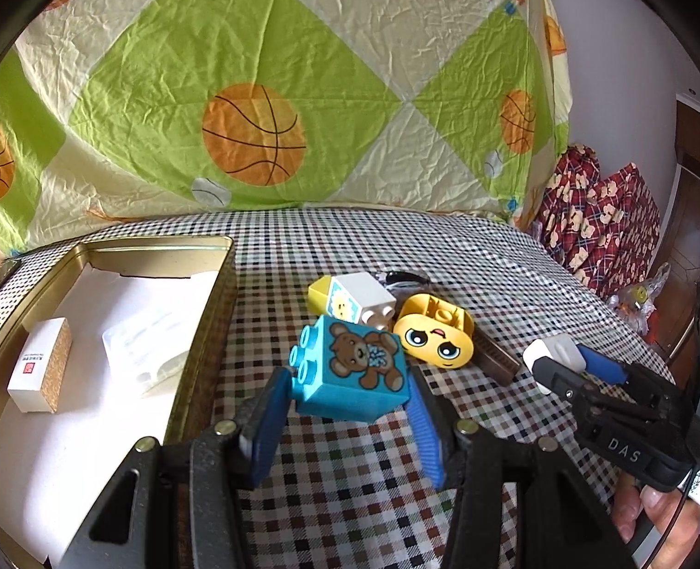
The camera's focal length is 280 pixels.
Which object has the greater depth, the checked bench located at 354,493 or the gold tin located at 220,283? the gold tin
How much larger is the depth of the yellow face brick located at 434,339 than that of the blue teddy-bear brick located at 354,374? A rough figure will do. about 0.09 meters
Say the depth of the white-and-yellow brick located at 354,296. A rough figure will do. about 0.18 meters
